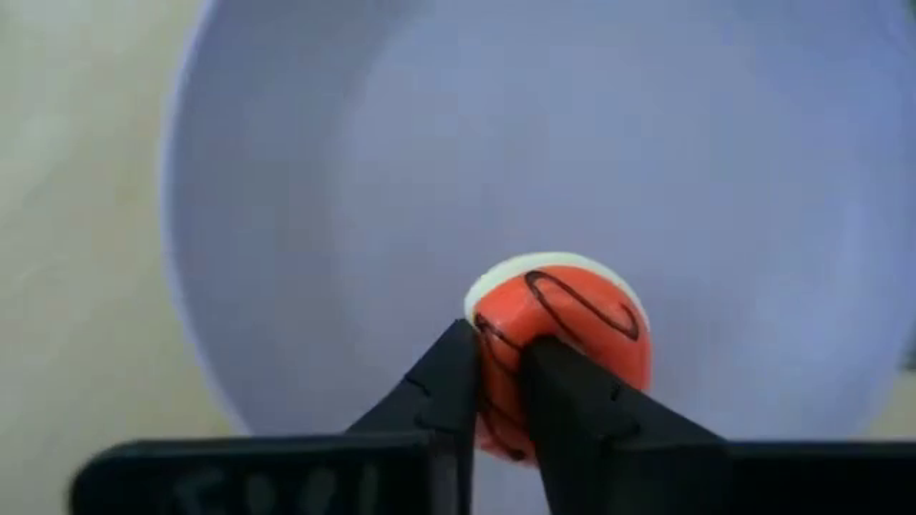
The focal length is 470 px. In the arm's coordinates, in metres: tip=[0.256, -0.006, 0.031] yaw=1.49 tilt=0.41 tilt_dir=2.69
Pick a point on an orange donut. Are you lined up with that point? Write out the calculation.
Orange donut: at (548, 293)
Going straight down, the gripper lands at: (504, 342)
Gap right in the image ≈ 0.006 m
Gap up in the image ≈ 0.013 m
Image right, in the arm's axes = (cos(yaw), sin(yaw)) = (cos(1.49), sin(1.49)) = (0.081, 0.997)
Image up, in the arm's axes = (-sin(yaw), cos(yaw)) = (-0.997, 0.081)
Move = gap right × image right + gap up × image up = 0.006 × (0.081, 0.997) + 0.013 × (-0.997, 0.081) = (-0.012, 0.007) m
Target = tip + move = (0.256, -0.006) + (-0.012, 0.007) = (0.244, 0.001) m
Distance to move = √((-0.012)² + 0.007²) = 0.014 m
Lined up (within 0.02 m)? 0.014 < 0.02, so yes
